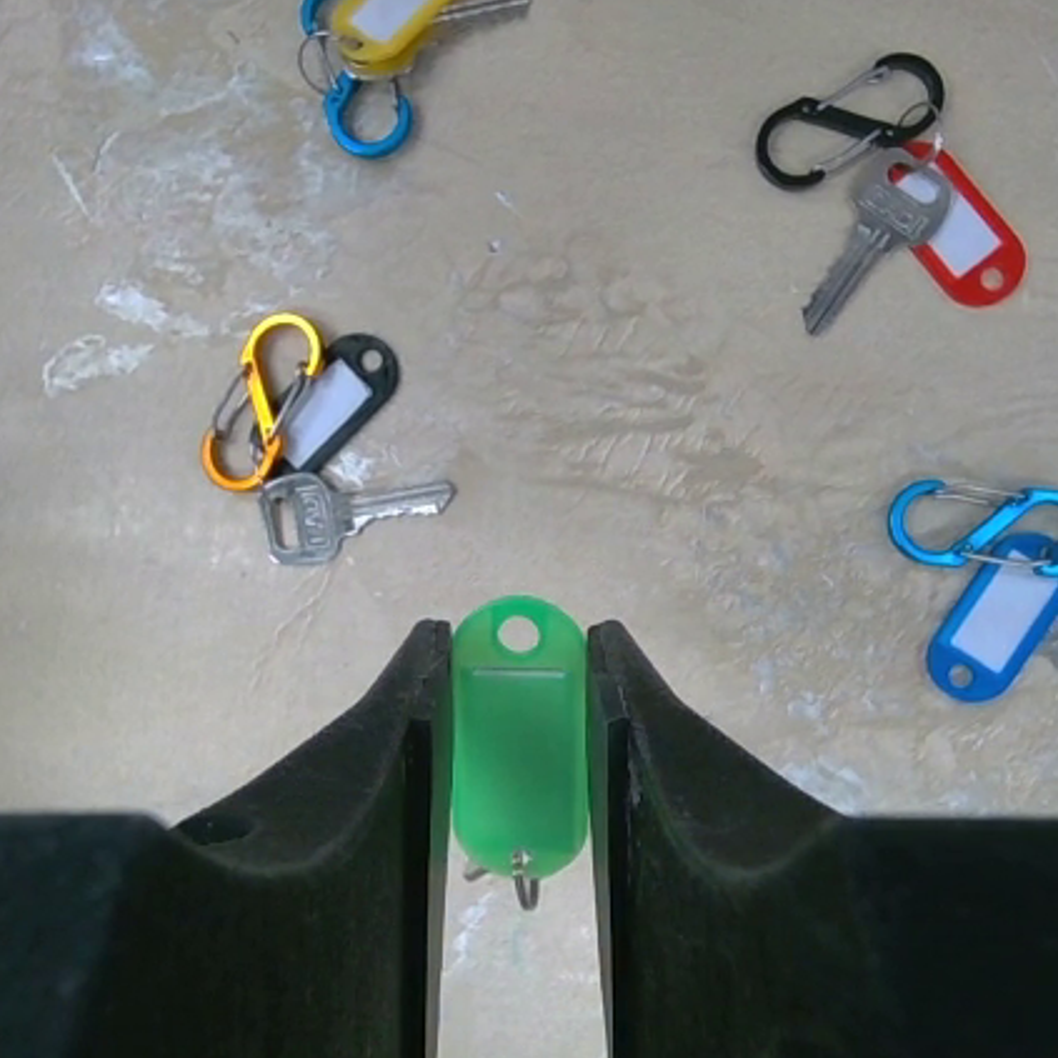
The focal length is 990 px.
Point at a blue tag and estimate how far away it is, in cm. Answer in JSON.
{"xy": [1009, 606], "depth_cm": 25.4}
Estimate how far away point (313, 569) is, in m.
0.272
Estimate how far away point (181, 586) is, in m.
0.274
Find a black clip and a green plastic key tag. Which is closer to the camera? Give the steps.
Black clip: at (871, 131), depth ≈ 25.5 cm
Green plastic key tag: at (521, 786), depth ≈ 15.4 cm
Compare the depths: 15.4 < 25.5
Answer: green plastic key tag
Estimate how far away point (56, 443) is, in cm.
27.7
